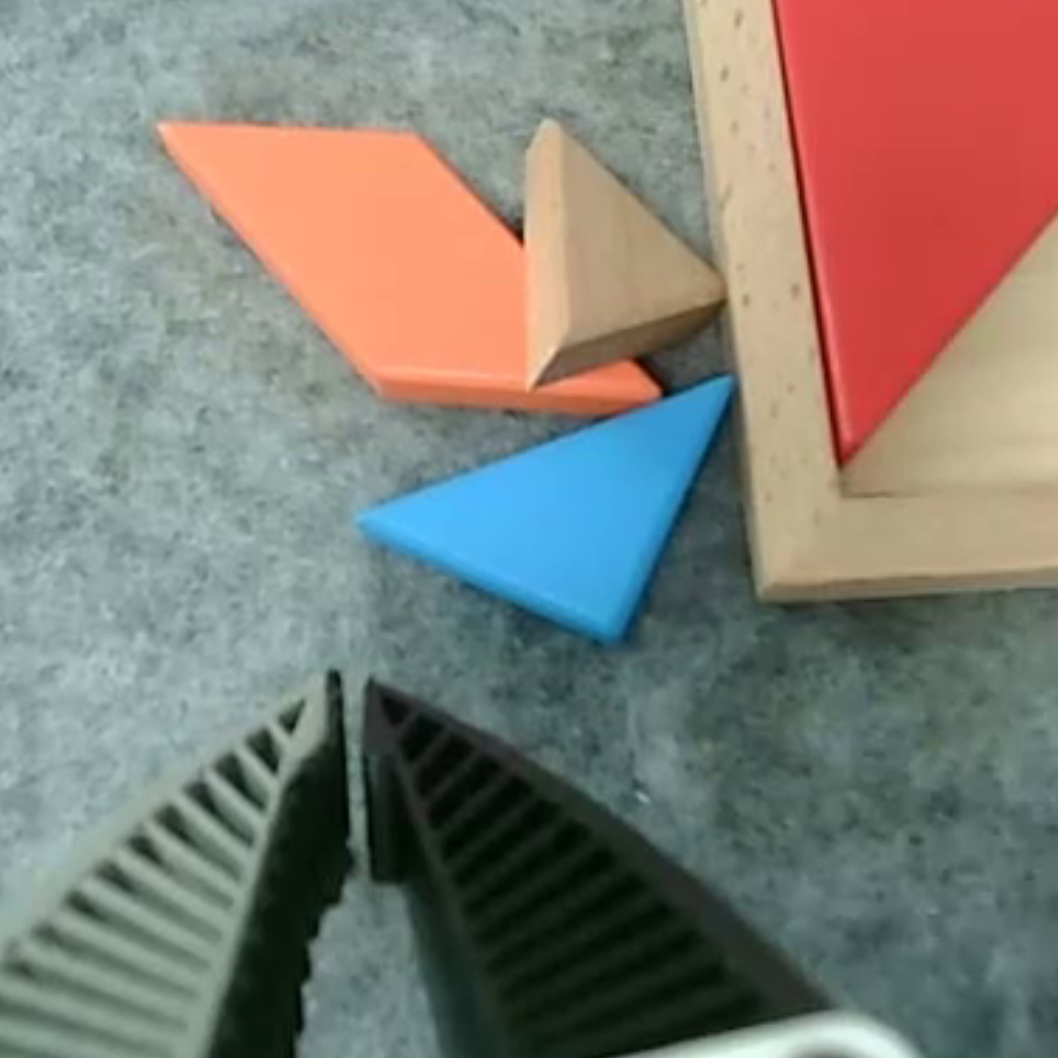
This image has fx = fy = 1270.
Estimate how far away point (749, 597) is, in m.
0.152
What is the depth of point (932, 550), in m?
0.142
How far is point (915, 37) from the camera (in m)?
0.155
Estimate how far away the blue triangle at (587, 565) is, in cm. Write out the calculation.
Real size ~ 2.5 cm
Edges: (540, 442), (615, 639)
Size in the image = sqrt((615 - 540)**2 + (639 - 442)**2) = 211 px
Distance from the camera = focal length * real size / size in the image = 1270 * 2.5 / 211 = 15.0 cm
